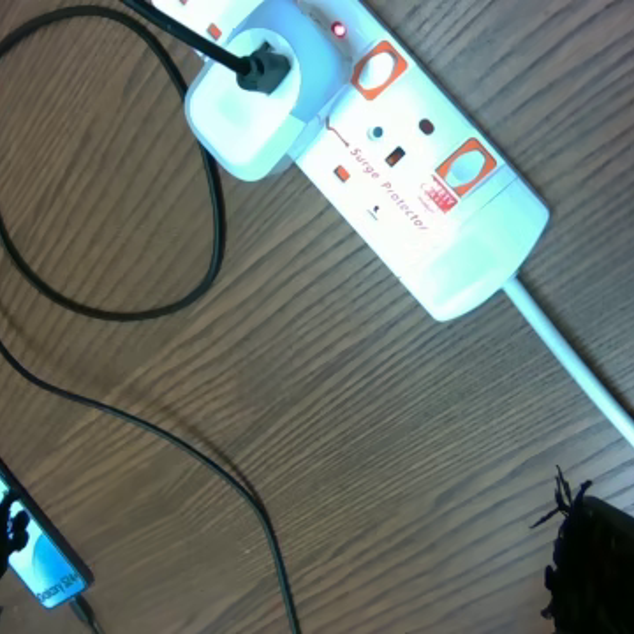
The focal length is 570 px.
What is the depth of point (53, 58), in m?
0.325
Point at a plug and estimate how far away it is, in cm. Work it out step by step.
Position in the image: (270, 67)
Endpoints: (250, 90), (277, 53)
Size in pixels = sqrt((277 - 250)^2 + (90 - 53)^2) = 46 px
True size: about 1.7 cm
Depth = focal length * true size / size in pixels = 570 * 1.7 / 46 = 21.1 cm
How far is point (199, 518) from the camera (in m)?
0.394
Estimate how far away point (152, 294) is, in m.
0.349
